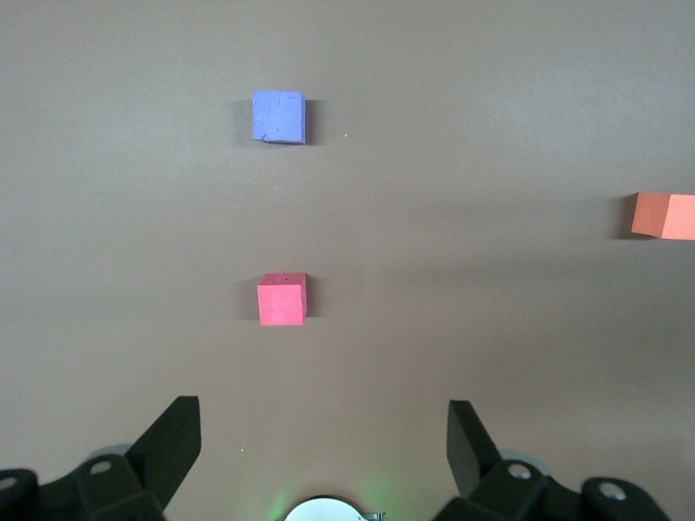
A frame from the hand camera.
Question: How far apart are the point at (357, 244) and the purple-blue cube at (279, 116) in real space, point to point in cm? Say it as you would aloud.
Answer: twenty-one centimetres

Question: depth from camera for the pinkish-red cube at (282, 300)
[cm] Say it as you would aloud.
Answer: fifty-eight centimetres

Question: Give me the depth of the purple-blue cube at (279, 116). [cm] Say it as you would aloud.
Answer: fifty-two centimetres

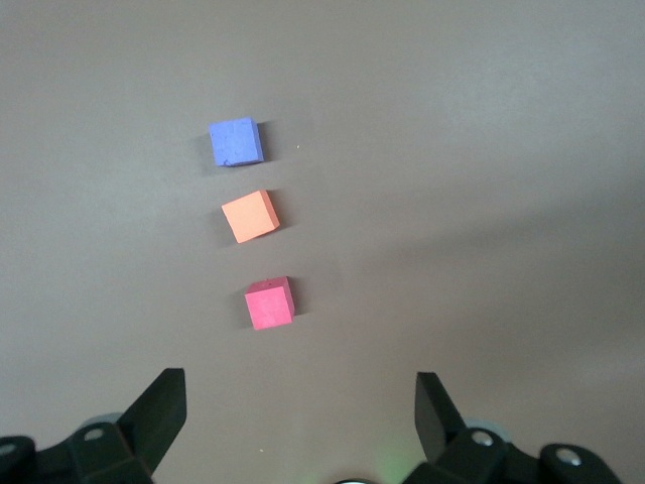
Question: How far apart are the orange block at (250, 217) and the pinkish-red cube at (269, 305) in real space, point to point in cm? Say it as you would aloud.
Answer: fourteen centimetres

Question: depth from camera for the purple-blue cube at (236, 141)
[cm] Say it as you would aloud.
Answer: fifty-five centimetres

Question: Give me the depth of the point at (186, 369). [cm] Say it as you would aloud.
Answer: sixty-seven centimetres

